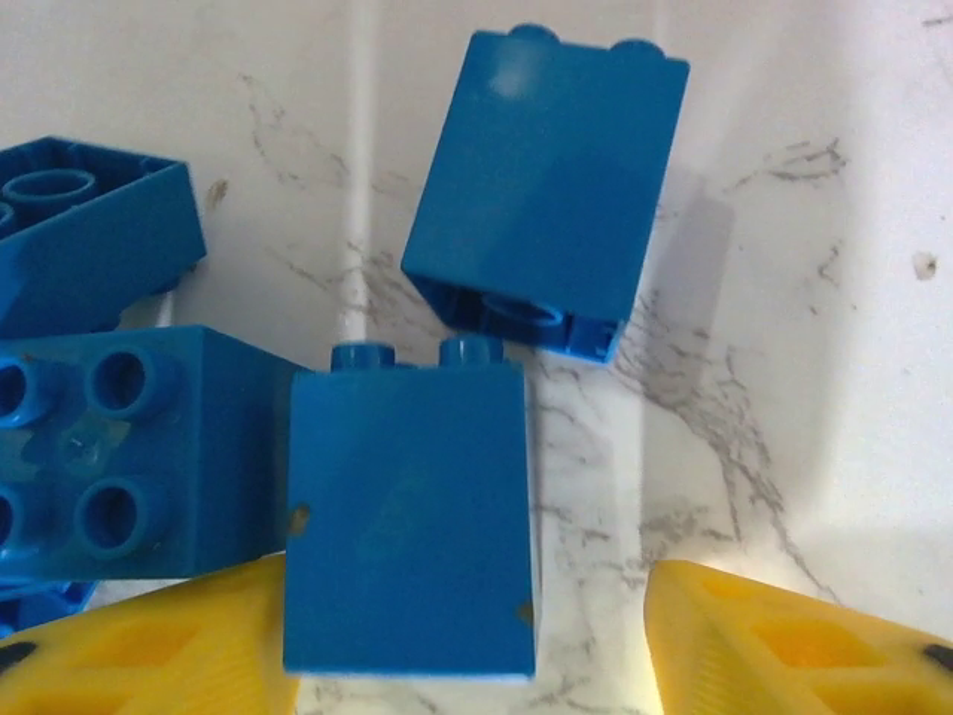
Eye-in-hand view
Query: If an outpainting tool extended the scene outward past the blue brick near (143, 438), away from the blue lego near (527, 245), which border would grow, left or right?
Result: left
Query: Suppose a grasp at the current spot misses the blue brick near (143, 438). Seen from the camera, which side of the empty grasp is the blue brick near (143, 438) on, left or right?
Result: left
